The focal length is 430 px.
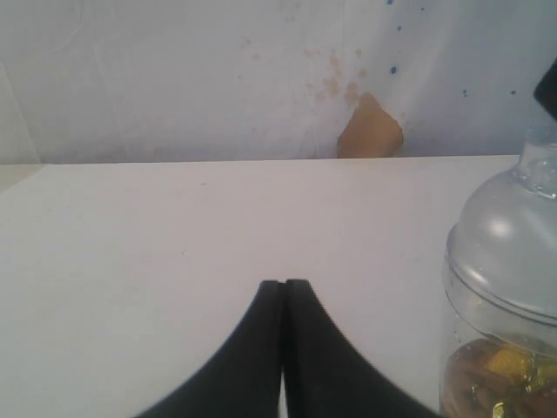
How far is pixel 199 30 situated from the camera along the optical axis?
0.582m

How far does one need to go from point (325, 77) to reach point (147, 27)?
25.1 centimetres

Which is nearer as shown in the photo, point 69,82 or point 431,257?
point 431,257

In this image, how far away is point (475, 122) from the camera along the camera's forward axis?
1.983 ft

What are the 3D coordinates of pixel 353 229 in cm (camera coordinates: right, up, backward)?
(8.0, -4.1, -44.8)

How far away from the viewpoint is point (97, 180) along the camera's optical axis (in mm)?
599

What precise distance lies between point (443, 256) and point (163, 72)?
445mm

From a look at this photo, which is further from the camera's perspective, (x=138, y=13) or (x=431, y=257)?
(x=138, y=13)

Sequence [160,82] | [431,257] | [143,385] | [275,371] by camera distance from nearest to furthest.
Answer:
[275,371], [143,385], [431,257], [160,82]

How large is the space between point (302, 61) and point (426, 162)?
8.65 inches

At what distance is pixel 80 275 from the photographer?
40.2 centimetres

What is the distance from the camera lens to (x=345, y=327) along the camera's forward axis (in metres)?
0.325

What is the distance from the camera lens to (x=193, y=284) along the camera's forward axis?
1.251ft

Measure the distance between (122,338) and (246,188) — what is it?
0.262 m

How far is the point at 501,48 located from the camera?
1.827ft

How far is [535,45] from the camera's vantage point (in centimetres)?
55.1

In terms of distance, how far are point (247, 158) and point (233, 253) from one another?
0.269 metres

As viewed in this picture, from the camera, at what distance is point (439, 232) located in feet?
1.431

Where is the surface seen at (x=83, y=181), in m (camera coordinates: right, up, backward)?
(-0.268, 0.011, -0.598)

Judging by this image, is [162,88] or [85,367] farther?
[162,88]

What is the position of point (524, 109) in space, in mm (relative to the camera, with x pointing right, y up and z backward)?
(337, 110, -590)

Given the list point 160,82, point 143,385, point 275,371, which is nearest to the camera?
point 275,371

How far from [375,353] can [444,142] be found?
1.336 ft
